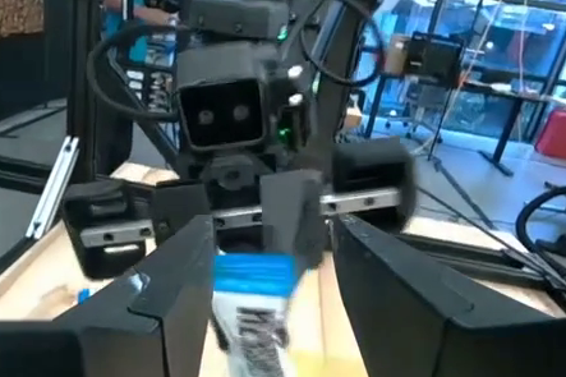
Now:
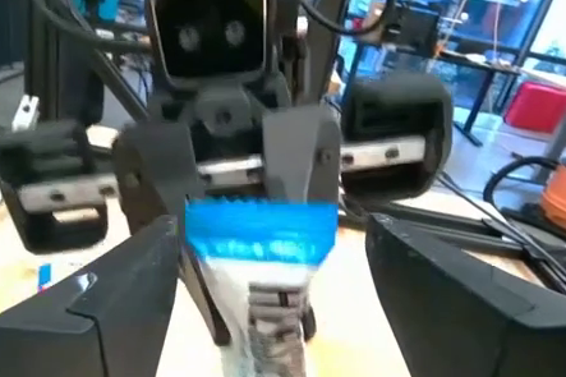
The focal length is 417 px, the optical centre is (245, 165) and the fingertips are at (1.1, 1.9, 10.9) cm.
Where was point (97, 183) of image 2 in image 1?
[138, 226]
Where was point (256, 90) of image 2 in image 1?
[258, 152]
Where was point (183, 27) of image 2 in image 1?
[201, 109]
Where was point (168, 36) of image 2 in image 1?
[190, 116]
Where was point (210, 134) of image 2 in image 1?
[222, 188]
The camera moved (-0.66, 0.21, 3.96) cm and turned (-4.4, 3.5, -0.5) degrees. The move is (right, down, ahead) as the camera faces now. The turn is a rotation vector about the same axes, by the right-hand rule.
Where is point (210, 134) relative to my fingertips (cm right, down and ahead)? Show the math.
Same point in image 1: (222, 188)
Lens distortion: too large to triangulate
Estimated depth ≈ 17.1 cm
Right of the camera = (x − centre x) × depth ÷ focal length = (210 − 245) × 17.1 ÷ 417 = -1.4 cm
Down from the camera = (y − centre y) × depth ÷ focal length = (134 − 165) × 17.1 ÷ 417 = -1.3 cm
From the fingertips = (right, down, depth) − fingertips = (-1.4, -1.3, 17.1) − (1.1, 1.9, 10.9) = (-2.5, -3.2, 6.2) cm
Between the fingers? no
